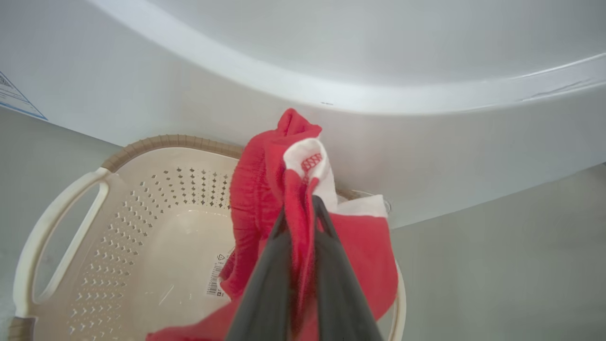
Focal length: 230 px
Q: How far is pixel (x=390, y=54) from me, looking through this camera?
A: Approximately 143 millimetres.
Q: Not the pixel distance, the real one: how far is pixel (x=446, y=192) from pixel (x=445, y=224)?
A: I get 353 millimetres.
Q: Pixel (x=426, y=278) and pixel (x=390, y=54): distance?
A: I'd say 464 millimetres.
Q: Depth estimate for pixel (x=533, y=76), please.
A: 124 millimetres, roughly.
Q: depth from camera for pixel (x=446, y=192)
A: Around 245 millimetres.
